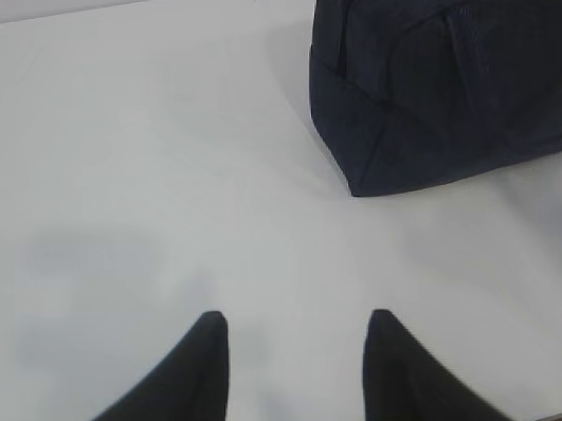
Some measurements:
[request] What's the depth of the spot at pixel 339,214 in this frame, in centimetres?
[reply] 42.7 centimetres
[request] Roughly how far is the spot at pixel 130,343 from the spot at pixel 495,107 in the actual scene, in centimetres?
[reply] 29.1 centimetres
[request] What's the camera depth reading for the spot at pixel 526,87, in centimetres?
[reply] 34.0 centimetres
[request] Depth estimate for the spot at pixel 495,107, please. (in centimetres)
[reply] 33.0 centimetres
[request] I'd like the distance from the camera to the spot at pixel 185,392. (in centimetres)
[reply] 8.3 centimetres
